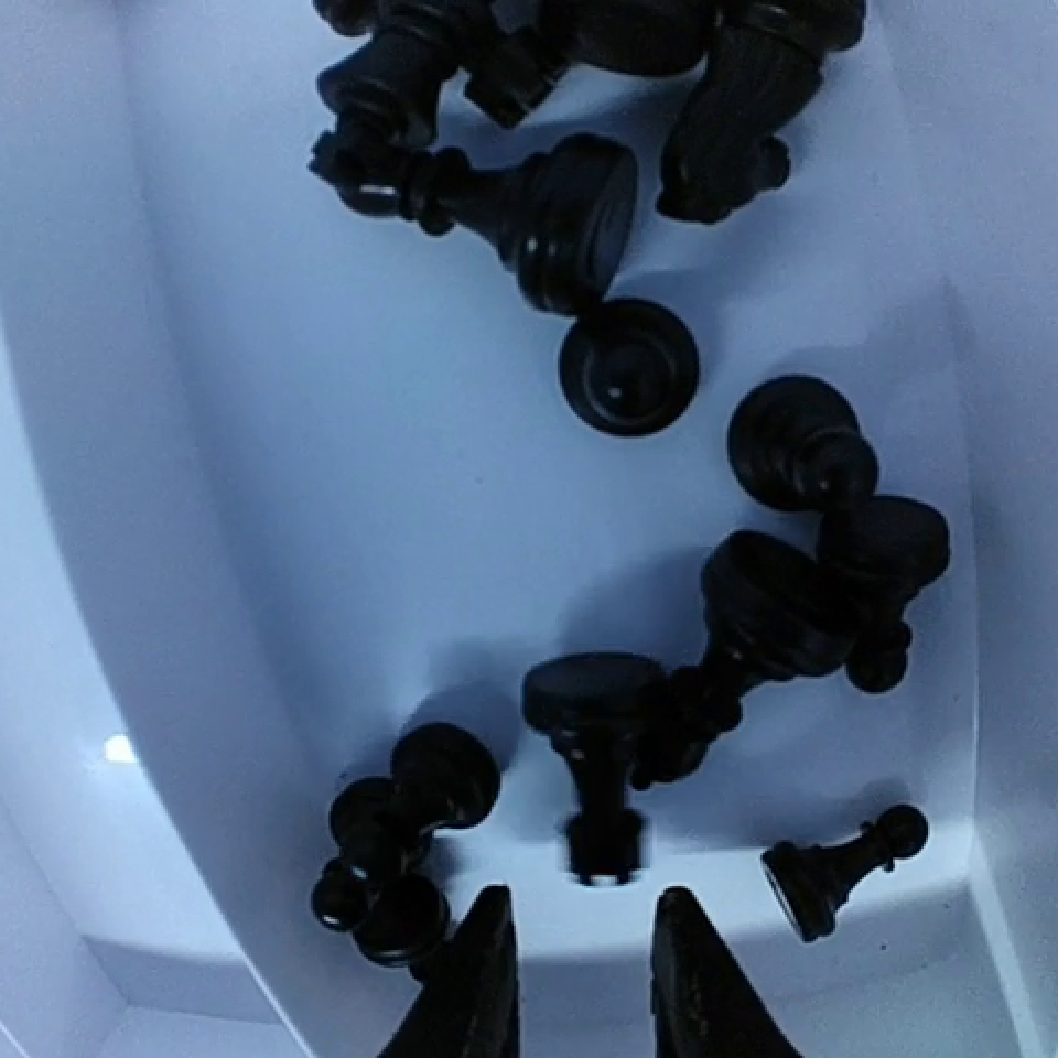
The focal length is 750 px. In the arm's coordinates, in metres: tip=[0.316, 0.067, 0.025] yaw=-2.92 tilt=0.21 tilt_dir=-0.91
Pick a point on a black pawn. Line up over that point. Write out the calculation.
Black pawn: pixel (814, 880)
Going straight down, the gripper lands at: (587, 905)
Error right in the image ≈ 0.032 m
Error up in the image ≈ 0.004 m
Image right, in the arm's axes = (cos(yaw), sin(yaw)) = (cos(-2.92), sin(-2.92)) = (-0.976, -0.220)
Image up, in the arm's axes = (-sin(yaw), cos(yaw)) = (0.220, -0.976)
Move = error right × image right + error up × image up = 0.032 × (-0.976, -0.220) + 0.004 × (0.220, -0.976) = (-0.030, -0.011) m
Target = tip + move = (0.316, 0.067) + (-0.030, -0.011) = (0.286, 0.056) m
Distance to move = √((-0.030)² + (-0.011)²) = 0.032 m
Lined up already (within 0.02 m)? 0.032 ≥ 0.02, so no
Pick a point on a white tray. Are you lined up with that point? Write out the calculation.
White tray: pixel (225, 463)
Going straight down, the gripper lands at: (587, 905)
Error right in the image ≈ -0.047 m
Error up in the image ≈ 0.062 m
Image right, in the arm's axes = (cos(yaw), sin(yaw)) = (cos(-2.92), sin(-2.92)) = (-0.976, -0.220)
Image up, in the arm's axes = (-sin(yaw), cos(yaw)) = (0.220, -0.976)
Move = error right × image right + error up × image up = -0.047 × (-0.976, -0.220) + 0.062 × (0.220, -0.976) = (0.060, -0.050) m
Target = tip + move = (0.316, 0.067) + (0.060, -0.050) = (0.376, 0.017) m
Distance to move = √(0.060² + (-0.050)²) = 0.078 m
Lined up (within 0.02 m)? 0.078 ≥ 0.02, so no
